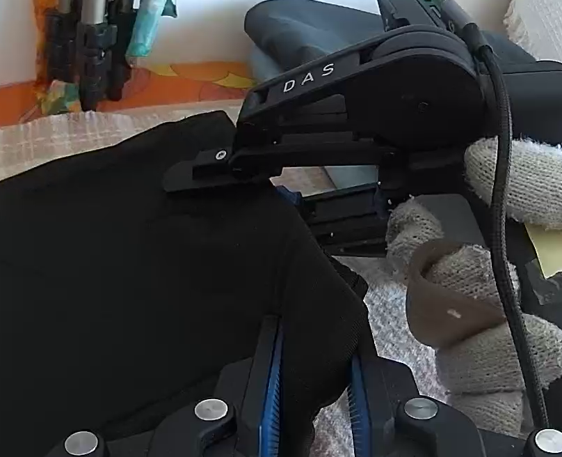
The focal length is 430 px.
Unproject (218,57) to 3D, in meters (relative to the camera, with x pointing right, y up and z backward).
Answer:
(-0.065, 0.172, -0.405)

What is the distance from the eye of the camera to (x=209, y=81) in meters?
0.38

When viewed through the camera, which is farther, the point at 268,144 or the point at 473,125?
the point at 268,144

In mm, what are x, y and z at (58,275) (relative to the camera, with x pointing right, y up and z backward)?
(-93, -20, -160)

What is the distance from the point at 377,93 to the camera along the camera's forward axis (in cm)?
12.2

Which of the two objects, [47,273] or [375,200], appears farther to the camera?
[375,200]

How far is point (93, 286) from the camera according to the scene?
160 mm

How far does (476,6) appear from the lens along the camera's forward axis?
523mm

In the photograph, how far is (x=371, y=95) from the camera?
0.404 ft

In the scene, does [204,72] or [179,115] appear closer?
[179,115]

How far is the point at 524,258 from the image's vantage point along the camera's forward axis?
0.11 meters

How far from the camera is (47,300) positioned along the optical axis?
15.6 cm

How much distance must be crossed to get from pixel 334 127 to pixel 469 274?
0.07 meters

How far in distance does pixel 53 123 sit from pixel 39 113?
0.04 meters

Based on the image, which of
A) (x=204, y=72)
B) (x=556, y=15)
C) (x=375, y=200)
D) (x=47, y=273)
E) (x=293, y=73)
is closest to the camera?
(x=293, y=73)

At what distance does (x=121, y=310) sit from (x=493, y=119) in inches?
5.98

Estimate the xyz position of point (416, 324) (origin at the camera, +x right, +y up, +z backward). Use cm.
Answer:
(3.9, -2.8, -11.8)

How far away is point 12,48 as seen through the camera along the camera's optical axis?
284 mm

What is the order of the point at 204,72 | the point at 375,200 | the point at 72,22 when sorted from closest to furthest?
the point at 375,200 → the point at 72,22 → the point at 204,72

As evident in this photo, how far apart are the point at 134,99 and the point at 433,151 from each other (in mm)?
269

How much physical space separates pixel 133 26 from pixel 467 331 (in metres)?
0.29

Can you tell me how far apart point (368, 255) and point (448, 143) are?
0.10 meters

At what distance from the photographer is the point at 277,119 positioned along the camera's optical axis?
0.14m
